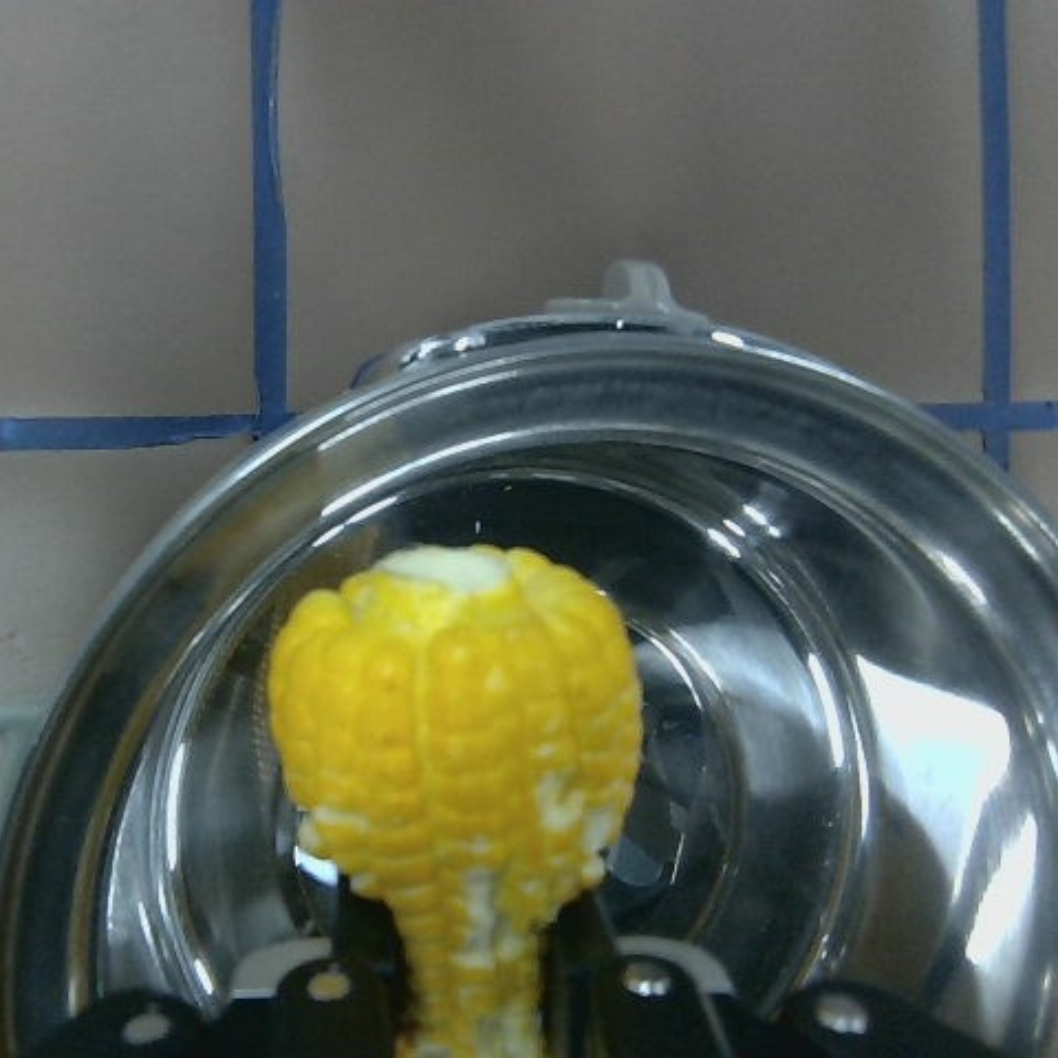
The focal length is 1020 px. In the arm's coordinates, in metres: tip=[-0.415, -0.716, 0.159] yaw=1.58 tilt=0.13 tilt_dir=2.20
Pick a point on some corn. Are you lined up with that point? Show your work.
Corn: pixel (455, 693)
Where the gripper would land: (455, 898)
Gap right in the image: about -0.005 m
Gap up in the image: about 0.038 m
Image right, in the arm's axes = (cos(yaw), sin(yaw)) = (cos(1.58), sin(1.58)) = (-0.009, 1.000)
Image up, in the arm's axes = (-sin(yaw), cos(yaw)) = (-1.000, -0.009)
Move = gap right * image right + gap up * image up = -0.005 * (-0.009, 1.000) + 0.038 * (-1.000, -0.009) = (-0.038, -0.005) m
Goal = tip + move = (-0.415, -0.716) + (-0.038, -0.005) = (-0.453, -0.721) m
Distance to move = sqrt((-0.038)^2 + (-0.005)^2) = 0.038 m
Lined up (within 0.02 m)? 0.038 >= 0.02, so no
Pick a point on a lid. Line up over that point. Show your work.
Lid: pixel (847, 600)
Where the gripper would land: (455, 898)
Gap right in the image: about 0.102 m
Gap up in the image: about 0.038 m
Image right, in the arm's axes = (cos(yaw), sin(yaw)) = (cos(1.58), sin(1.58)) = (-0.009, 1.000)
Image up, in the arm's axes = (-sin(yaw), cos(yaw)) = (-1.000, -0.009)
Move = gap right * image right + gap up * image up = 0.102 * (-0.009, 1.000) + 0.038 * (-1.000, -0.009) = (-0.039, 0.102) m
Goal = tip + move = (-0.415, -0.716) + (-0.039, 0.102) = (-0.454, -0.614) m
Distance to move = sqrt((-0.039)^2 + 0.102^2) = 0.109 m
Lined up to begin with (within 0.02 m)? 0.109 >= 0.02, so no
